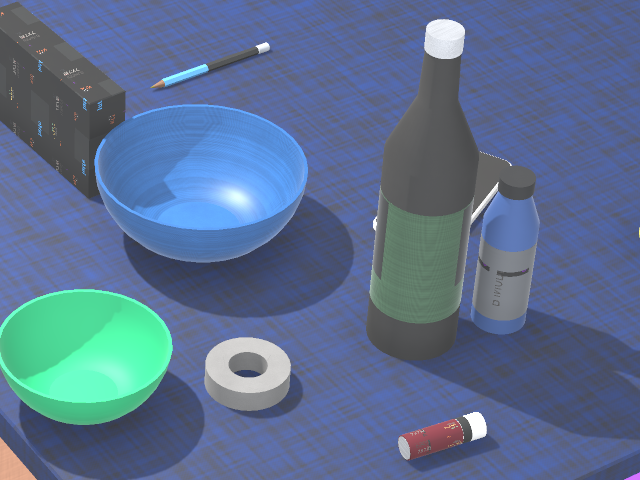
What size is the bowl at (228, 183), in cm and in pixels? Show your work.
True size ≈ 18.1 cm
Edge pixels: (97, 183), (305, 183)
Size in pixels = 305 - 97 = 208 px
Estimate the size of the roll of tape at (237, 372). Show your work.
True size ≈ 6.8 cm
Edge pixels: (205, 371), (289, 376)
Size in pixels = √((289 - 205)² + (376 - 371)²) = 84 px
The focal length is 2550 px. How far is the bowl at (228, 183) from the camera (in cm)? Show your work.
Depth = focal length × true size / size in pixels = 2550 × 18.1 / 208 = 221.9 cm
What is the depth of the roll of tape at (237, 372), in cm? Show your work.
Depth = focal length × true size / size in pixels = 2550 × 6.8 / 84 = 206.4 cm
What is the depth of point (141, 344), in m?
2.065
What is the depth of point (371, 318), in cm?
211.6
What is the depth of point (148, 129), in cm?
225.3
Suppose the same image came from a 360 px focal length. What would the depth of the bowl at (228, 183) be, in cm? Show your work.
Depth = focal length × true size / size in pixels = 360 × 18.1 / 208 = 31.3 cm
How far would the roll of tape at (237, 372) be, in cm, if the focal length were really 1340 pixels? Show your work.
Depth = focal length × true size / size in pixels = 1340 × 6.8 / 84 = 108.5 cm
